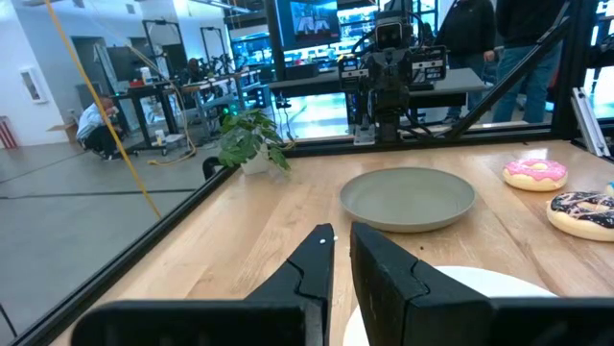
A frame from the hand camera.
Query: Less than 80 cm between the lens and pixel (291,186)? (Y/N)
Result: Y.
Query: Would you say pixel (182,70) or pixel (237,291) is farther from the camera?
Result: Pixel (182,70).
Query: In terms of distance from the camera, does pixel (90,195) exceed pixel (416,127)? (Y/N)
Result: Y.
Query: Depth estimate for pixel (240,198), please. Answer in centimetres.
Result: 58.2 cm.
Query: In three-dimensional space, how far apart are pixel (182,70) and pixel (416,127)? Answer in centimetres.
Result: 373.1 cm.
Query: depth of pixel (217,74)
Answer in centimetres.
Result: 404.1 cm.
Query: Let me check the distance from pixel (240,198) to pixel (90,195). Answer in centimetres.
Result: 307.6 cm.
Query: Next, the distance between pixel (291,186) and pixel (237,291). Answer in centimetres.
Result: 28.1 cm.
